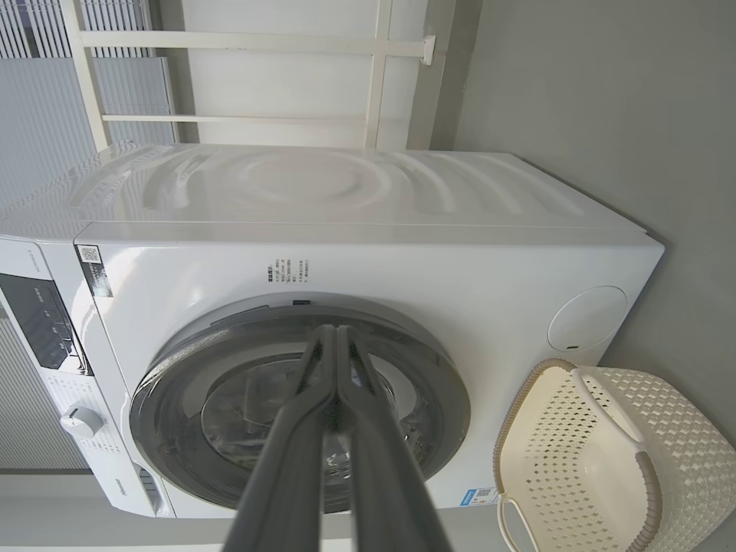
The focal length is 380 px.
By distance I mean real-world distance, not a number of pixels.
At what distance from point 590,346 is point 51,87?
50.86 inches

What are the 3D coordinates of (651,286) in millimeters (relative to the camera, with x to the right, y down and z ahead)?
(345, 13, 490)

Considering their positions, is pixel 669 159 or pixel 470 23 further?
pixel 470 23

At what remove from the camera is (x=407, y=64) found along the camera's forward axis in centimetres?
102.3

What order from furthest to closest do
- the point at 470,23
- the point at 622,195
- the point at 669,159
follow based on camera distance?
the point at 470,23 > the point at 622,195 > the point at 669,159

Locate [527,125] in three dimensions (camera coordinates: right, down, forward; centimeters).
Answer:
(29.5, -28.1, 72.8)

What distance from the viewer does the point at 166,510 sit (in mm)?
602

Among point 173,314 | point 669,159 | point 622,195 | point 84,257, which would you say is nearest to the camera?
point 84,257

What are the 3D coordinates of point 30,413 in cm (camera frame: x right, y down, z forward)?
(-140.2, 57.7, 138.1)

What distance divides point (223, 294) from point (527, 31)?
0.731m

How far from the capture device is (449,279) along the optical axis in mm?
429

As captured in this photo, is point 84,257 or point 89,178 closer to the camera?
point 84,257

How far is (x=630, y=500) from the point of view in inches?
21.24

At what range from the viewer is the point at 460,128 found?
3.253 ft

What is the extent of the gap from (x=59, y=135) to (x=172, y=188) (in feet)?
2.553

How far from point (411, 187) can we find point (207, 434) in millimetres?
454

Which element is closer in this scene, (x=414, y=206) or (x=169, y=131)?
(x=414, y=206)

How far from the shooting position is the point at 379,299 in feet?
1.417

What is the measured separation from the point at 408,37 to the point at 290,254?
0.885 meters

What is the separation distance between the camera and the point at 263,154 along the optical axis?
0.610 meters

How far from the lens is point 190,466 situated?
508mm

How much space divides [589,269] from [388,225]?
0.233m

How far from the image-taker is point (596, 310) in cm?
48.6
